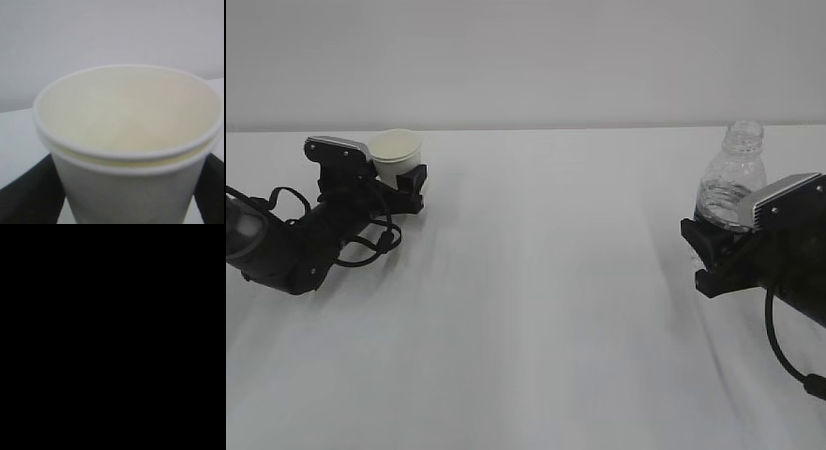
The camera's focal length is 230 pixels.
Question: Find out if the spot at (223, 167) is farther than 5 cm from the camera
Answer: Yes.

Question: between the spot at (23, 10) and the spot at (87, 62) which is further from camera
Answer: spot at (87, 62)

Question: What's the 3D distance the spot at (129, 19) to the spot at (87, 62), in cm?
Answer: 7.1

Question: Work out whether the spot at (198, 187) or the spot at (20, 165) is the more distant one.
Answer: spot at (20, 165)

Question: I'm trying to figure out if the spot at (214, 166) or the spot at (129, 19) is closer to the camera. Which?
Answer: spot at (214, 166)

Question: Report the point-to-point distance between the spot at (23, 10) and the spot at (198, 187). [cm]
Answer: 22.5

